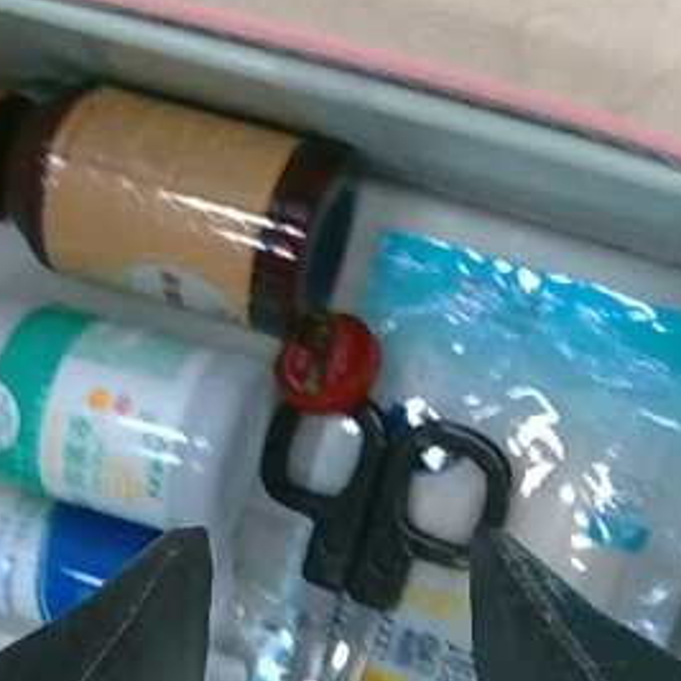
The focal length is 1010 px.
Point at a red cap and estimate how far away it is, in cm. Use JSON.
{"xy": [330, 363], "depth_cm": 23.5}
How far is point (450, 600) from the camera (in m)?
0.237
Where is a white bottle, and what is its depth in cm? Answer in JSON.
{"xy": [126, 422], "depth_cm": 21.4}
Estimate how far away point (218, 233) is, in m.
0.208
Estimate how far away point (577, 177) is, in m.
0.177
